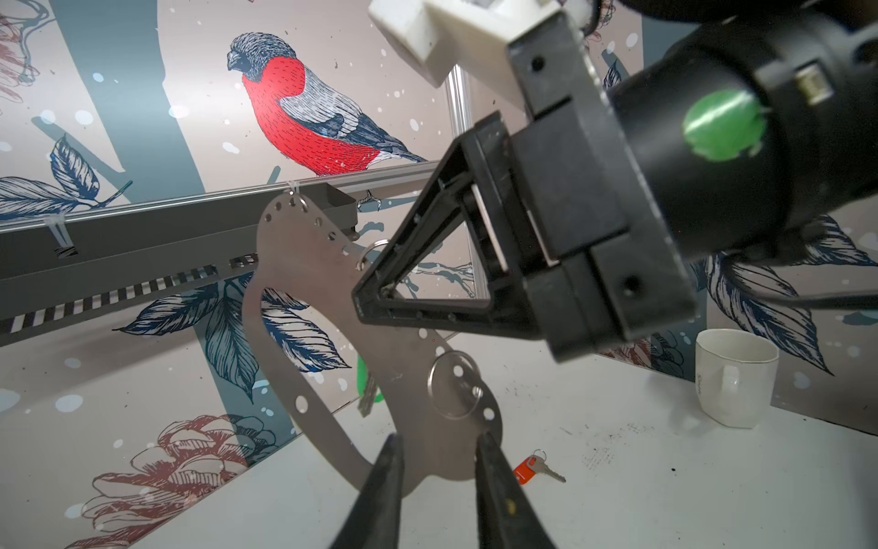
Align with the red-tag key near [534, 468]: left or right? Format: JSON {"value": "right"}
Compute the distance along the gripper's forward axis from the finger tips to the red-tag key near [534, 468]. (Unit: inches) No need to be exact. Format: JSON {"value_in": 8}
